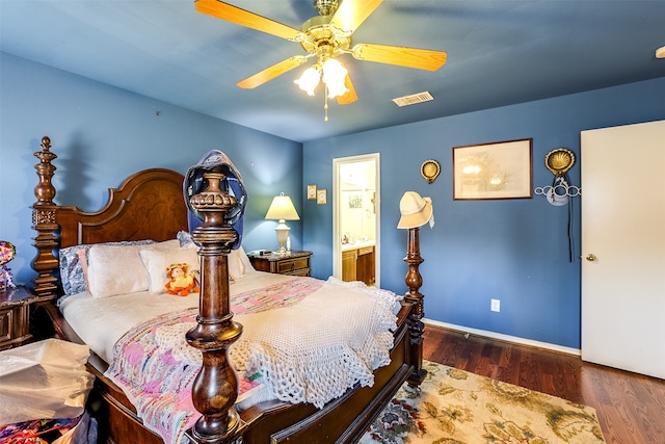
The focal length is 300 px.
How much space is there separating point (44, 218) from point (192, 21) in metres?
1.73

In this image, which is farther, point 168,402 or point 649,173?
point 649,173

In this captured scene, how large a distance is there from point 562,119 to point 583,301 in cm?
171

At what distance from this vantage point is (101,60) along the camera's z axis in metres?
2.16

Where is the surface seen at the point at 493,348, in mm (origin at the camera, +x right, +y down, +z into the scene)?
(1603, 1266, 2969)

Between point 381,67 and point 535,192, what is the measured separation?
202 centimetres

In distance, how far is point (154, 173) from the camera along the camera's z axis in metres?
2.78

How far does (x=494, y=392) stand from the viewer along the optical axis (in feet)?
7.23

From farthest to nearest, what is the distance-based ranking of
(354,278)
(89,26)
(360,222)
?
1. (360,222)
2. (354,278)
3. (89,26)

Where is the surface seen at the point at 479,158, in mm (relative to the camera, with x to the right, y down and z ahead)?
(1620, -698, 3275)

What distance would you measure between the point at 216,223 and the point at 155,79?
2.38 meters

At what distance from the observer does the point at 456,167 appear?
134 inches

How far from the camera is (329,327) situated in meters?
1.44

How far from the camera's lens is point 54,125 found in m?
2.27

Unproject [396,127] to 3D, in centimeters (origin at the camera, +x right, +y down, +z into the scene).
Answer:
(82, -121, 379)

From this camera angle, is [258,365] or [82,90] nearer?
[258,365]

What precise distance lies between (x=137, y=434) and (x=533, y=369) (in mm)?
2888

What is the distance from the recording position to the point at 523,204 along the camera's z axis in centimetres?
306

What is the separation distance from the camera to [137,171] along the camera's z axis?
9.06 feet

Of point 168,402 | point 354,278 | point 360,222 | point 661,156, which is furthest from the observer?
point 360,222

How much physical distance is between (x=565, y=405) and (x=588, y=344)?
0.91 metres

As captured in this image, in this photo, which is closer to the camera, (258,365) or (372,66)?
(258,365)

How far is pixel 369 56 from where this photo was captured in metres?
1.60
